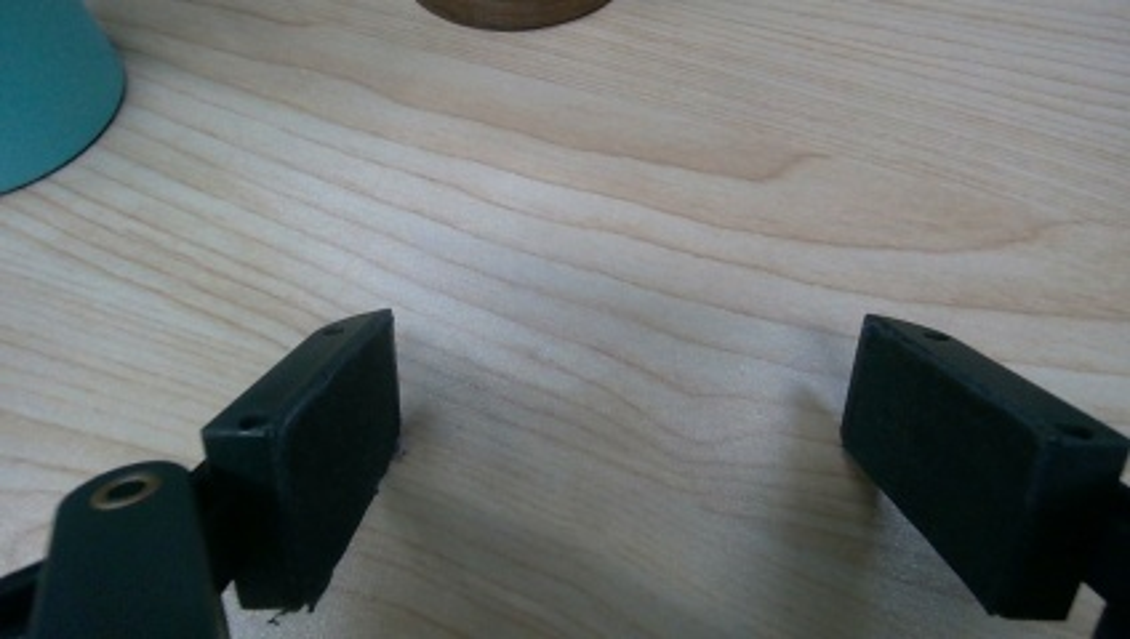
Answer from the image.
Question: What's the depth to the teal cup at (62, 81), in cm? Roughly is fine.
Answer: 13 centimetres

